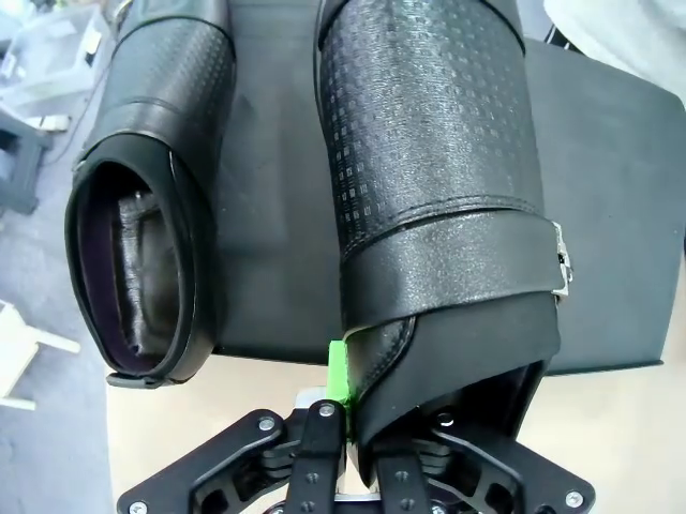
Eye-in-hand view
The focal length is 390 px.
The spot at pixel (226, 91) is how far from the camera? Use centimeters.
20.5
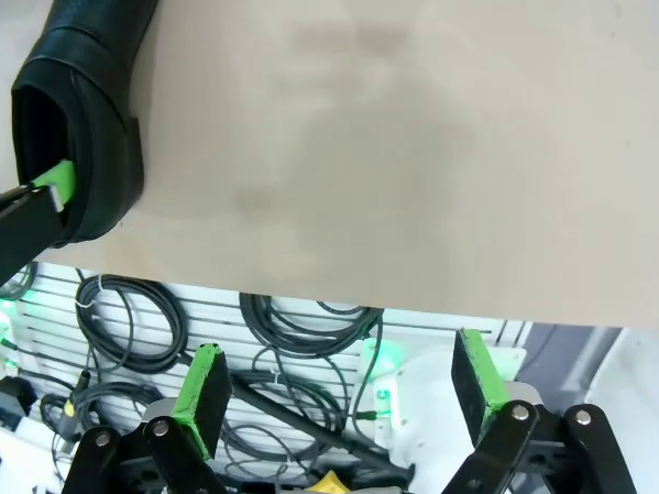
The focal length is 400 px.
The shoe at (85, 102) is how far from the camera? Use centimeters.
19.0
